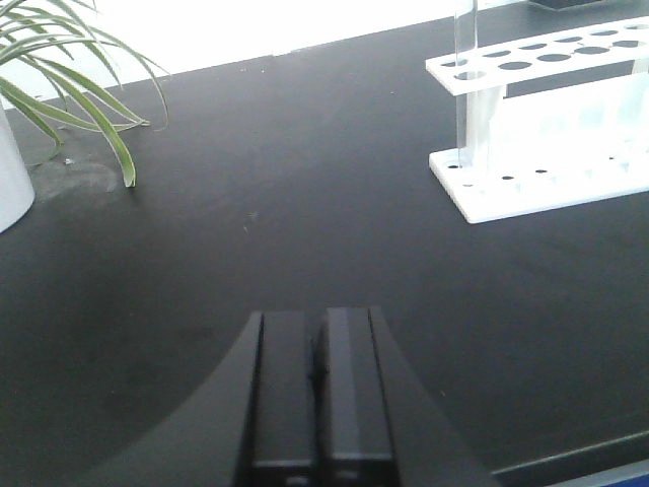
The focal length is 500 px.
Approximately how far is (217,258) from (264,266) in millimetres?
42

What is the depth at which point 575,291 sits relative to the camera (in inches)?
11.83

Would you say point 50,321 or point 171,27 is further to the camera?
point 171,27

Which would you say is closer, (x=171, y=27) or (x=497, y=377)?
(x=497, y=377)

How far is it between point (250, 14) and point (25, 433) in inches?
27.04

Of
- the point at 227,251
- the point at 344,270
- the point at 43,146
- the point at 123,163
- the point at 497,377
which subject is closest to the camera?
the point at 497,377

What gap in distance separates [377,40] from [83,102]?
47.3 centimetres

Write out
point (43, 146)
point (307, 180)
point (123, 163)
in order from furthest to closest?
1. point (43, 146)
2. point (123, 163)
3. point (307, 180)

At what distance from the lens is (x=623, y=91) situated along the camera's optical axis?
0.368m

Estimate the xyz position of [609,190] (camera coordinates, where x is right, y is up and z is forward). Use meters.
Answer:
(0.215, 0.024, 0.369)

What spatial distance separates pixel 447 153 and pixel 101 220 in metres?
0.320

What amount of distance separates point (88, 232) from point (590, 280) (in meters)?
0.392

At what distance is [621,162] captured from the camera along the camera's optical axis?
15.38 inches

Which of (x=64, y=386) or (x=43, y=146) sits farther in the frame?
(x=43, y=146)

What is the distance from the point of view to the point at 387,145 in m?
0.495

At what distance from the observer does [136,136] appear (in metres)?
0.618

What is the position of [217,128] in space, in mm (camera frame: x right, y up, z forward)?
(-118, 114, 601)

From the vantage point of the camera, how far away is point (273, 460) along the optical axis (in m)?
0.076

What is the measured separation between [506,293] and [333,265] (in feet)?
0.379

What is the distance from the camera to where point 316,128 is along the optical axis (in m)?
0.556

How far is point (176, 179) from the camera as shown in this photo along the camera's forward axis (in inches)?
19.98

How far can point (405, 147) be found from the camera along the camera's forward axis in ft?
1.593

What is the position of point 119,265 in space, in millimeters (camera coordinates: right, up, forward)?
(-154, -33, 394)
